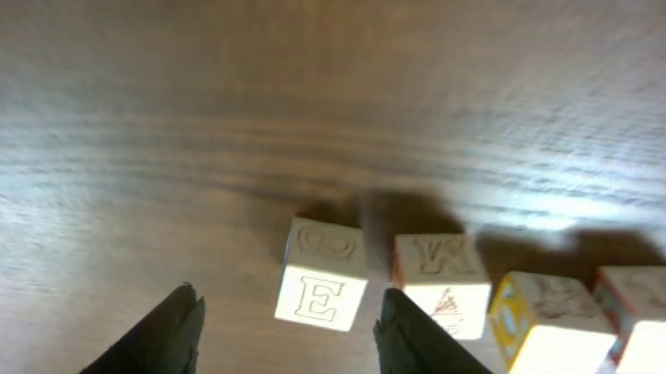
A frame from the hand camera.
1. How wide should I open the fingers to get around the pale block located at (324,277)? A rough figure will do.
Somewhere near 31 mm.
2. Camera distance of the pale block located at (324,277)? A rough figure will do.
That's 158 mm.
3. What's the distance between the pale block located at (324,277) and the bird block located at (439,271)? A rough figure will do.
Best guess: 43 mm.
